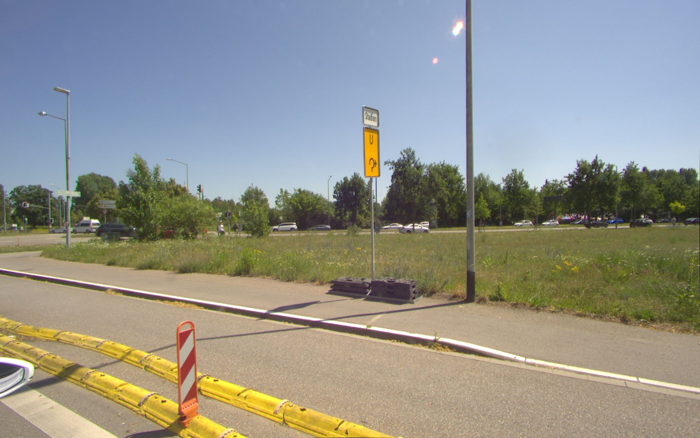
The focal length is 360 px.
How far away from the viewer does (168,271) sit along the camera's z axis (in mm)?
10930

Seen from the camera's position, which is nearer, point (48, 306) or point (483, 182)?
point (48, 306)

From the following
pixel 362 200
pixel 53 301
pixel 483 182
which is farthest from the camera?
pixel 483 182

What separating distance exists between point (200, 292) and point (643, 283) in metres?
9.01

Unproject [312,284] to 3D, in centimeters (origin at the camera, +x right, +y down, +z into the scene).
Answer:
(-89, 132, 843)

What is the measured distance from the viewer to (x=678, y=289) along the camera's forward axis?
639 centimetres

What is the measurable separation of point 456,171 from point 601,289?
71720 millimetres

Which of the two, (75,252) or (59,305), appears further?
(75,252)

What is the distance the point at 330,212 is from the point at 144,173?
5058 centimetres

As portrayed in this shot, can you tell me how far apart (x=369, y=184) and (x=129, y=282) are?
63.6m

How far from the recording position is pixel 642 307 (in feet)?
18.0

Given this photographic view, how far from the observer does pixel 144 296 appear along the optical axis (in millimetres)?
7885

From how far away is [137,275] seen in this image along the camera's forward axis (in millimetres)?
10369

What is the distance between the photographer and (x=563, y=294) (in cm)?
676

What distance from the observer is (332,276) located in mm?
8580

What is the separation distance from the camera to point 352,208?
6993cm

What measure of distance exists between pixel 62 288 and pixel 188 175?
149 ft

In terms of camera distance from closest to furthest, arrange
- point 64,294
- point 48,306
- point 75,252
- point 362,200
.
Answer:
1. point 48,306
2. point 64,294
3. point 75,252
4. point 362,200

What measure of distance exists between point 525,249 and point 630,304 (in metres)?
14.6

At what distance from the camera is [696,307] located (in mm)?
5394

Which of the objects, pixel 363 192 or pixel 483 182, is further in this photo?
pixel 483 182

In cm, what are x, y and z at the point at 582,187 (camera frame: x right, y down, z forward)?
(3519, -555, 5417)

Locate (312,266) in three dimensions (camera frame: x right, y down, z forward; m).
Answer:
(-1.03, 1.05, 9.67)
